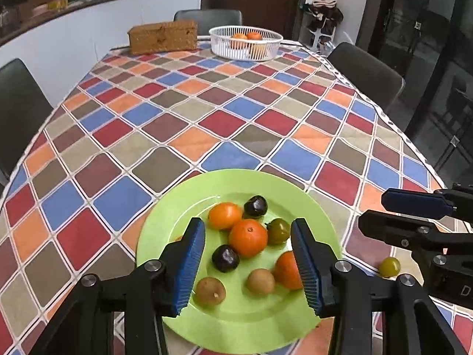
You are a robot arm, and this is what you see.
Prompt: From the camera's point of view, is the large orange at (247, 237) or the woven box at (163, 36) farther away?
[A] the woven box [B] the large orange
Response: [A]

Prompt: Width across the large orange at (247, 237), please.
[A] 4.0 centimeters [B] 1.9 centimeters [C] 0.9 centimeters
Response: [A]

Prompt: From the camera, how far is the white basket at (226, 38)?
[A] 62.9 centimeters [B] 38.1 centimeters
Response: [A]

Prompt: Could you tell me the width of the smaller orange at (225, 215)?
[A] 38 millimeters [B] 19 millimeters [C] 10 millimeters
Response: [A]

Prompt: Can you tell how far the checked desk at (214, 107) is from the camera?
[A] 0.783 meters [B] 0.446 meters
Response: [B]

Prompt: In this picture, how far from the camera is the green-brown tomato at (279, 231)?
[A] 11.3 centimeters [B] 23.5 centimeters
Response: [B]

